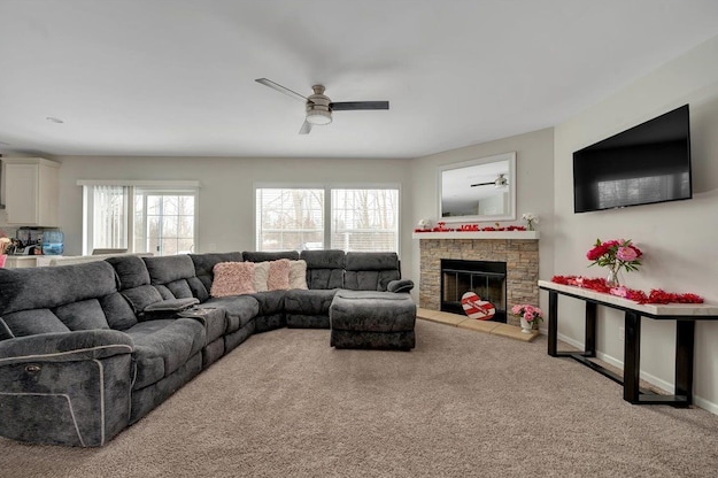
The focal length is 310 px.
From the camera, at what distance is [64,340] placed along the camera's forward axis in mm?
1712

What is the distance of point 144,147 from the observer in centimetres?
482

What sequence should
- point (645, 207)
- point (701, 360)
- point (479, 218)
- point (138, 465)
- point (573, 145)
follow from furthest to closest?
point (479, 218) → point (573, 145) → point (645, 207) → point (701, 360) → point (138, 465)

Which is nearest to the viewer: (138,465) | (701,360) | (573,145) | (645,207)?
(138,465)

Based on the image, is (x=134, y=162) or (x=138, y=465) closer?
(x=138, y=465)

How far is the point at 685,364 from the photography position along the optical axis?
2.25 meters

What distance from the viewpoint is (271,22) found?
204cm

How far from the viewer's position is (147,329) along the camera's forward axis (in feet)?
8.32

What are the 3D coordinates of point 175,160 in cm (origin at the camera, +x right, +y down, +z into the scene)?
(-316, -136, 535)

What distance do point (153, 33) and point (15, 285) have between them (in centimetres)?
189

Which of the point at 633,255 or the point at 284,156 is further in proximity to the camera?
the point at 284,156

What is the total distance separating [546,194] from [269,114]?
3553 mm

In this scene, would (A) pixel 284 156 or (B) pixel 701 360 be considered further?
(A) pixel 284 156

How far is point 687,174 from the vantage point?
219 centimetres

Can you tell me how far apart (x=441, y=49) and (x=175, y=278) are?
3524 millimetres

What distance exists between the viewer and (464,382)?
8.44ft

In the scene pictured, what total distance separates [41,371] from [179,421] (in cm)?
79

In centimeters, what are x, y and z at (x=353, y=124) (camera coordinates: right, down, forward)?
(-7, -142, 386)

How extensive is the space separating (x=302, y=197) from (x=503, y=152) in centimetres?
326

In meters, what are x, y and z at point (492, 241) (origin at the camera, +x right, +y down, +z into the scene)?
(1.90, 0.04, 4.46)

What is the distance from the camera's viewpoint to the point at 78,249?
5.28 m

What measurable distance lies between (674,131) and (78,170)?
25.1 ft

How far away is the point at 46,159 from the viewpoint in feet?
17.0
